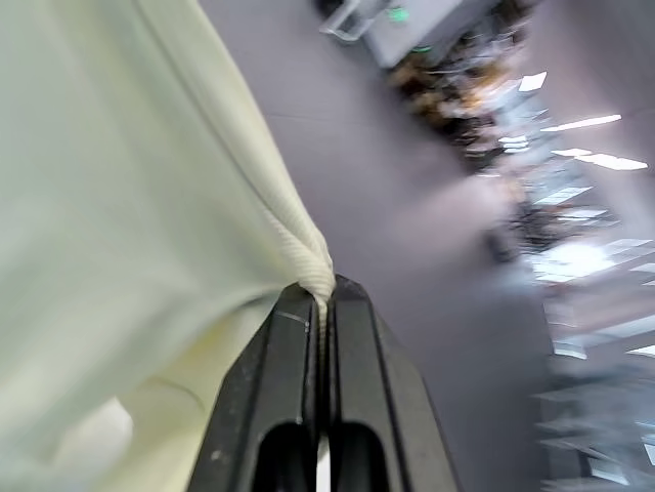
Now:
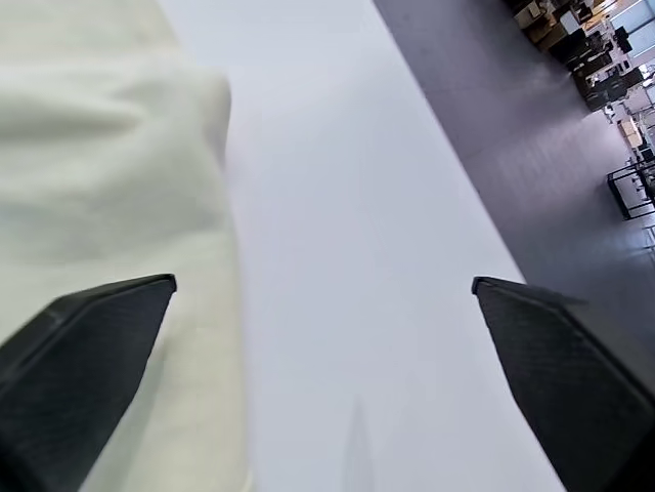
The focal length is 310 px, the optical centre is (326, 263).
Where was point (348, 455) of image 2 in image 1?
out of view
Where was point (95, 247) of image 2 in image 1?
out of view
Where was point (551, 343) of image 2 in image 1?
on the gripper
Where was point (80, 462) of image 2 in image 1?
on the gripper
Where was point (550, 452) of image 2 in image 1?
on the gripper
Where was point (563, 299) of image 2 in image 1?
on the gripper
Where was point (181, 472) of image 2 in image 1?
out of view
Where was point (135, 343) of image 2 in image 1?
on the gripper
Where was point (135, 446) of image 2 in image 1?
out of view
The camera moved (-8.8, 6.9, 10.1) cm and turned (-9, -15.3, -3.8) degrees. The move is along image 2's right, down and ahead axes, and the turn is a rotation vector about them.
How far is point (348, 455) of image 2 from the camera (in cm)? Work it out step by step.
Match in image 1: out of view, so can't triangulate
Depth ≈ 14.4 cm
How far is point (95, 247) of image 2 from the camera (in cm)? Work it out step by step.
Match in image 1: out of view, so can't triangulate
Depth ≈ 10.6 cm
